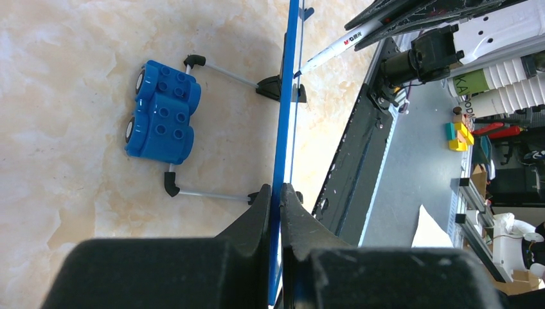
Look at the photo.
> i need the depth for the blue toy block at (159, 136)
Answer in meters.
The blue toy block at (159, 136) sits about 0.243 meters away.
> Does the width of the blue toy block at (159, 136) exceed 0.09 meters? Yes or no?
no
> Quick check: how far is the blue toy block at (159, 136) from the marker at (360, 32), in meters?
Around 0.185 meters, point to point.
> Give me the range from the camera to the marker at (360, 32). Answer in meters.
I'd say 0.207 meters.
